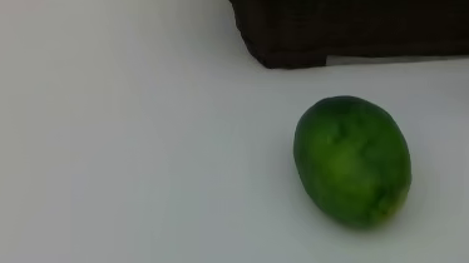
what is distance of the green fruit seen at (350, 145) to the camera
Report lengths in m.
0.421 metres.
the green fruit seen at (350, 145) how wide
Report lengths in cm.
6.4 centimetres.
